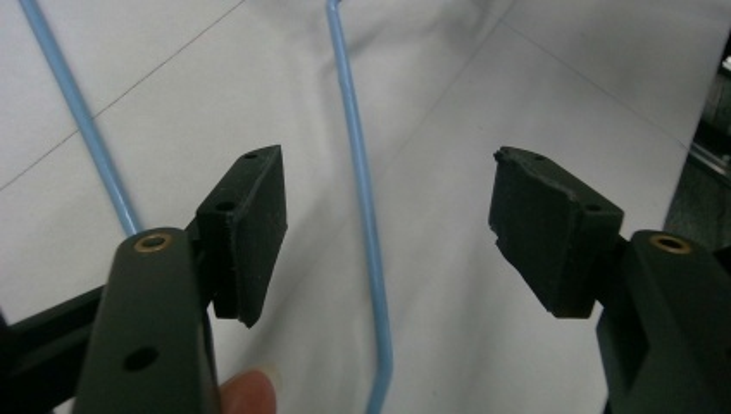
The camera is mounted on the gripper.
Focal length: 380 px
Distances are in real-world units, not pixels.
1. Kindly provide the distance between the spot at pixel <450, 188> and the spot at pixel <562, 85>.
About 83 millimetres
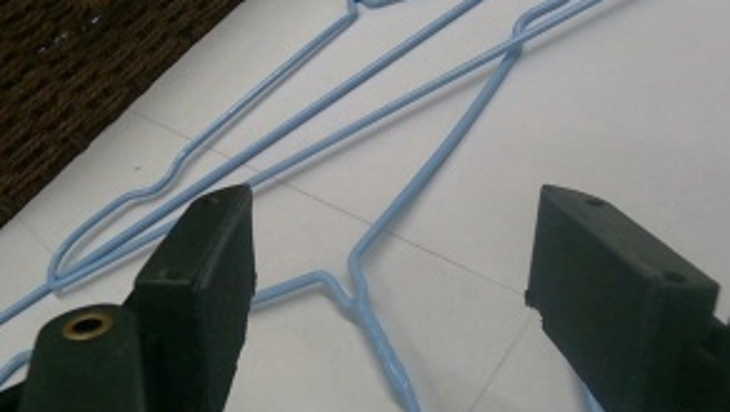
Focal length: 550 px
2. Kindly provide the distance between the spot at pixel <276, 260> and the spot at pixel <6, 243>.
About 182 millimetres
